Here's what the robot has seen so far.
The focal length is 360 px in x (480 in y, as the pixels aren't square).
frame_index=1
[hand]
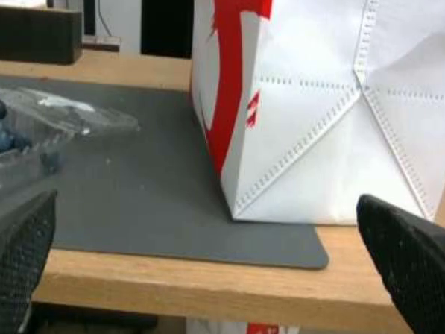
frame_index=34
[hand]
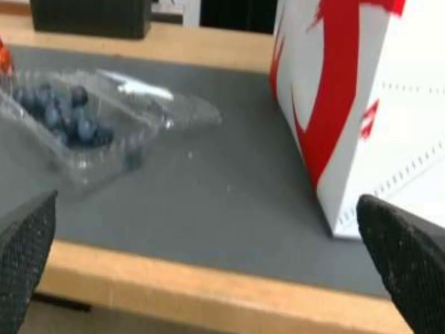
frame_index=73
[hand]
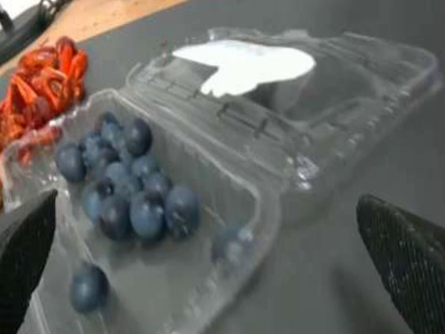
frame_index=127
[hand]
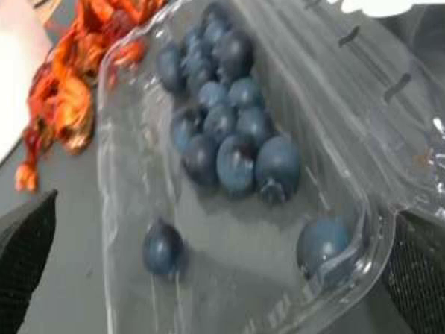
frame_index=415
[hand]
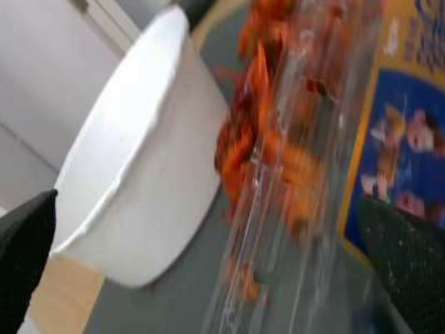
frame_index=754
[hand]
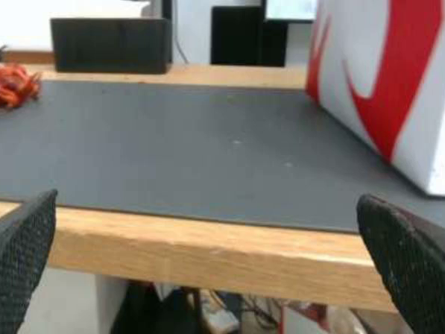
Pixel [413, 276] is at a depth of 10.1 centimetres.
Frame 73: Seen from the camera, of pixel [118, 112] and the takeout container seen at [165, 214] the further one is pixel [118, 112].
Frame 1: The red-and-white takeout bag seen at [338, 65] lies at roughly 31.0 centimetres from the camera.
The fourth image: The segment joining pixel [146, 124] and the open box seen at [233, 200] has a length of 9.7 centimetres.
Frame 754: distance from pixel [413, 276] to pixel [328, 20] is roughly 34.2 centimetres
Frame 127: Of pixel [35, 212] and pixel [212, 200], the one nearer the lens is pixel [35, 212].
